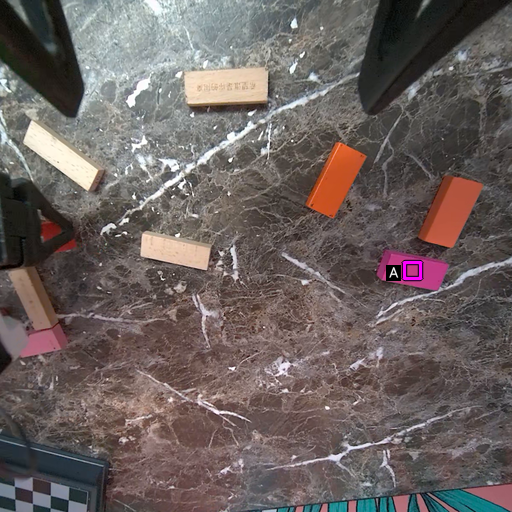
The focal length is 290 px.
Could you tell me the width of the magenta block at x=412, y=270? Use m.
0.030 meters
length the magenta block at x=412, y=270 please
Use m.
0.065 meters
